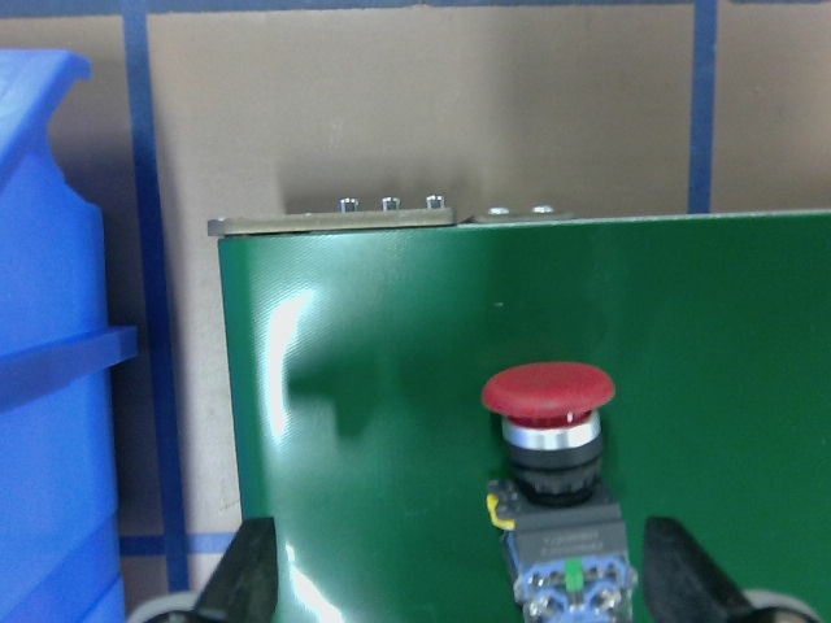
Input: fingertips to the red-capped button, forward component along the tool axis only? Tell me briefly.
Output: 37 millimetres ahead.
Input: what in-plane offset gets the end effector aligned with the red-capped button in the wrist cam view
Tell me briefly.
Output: 25 millimetres to the right and 27 millimetres up.
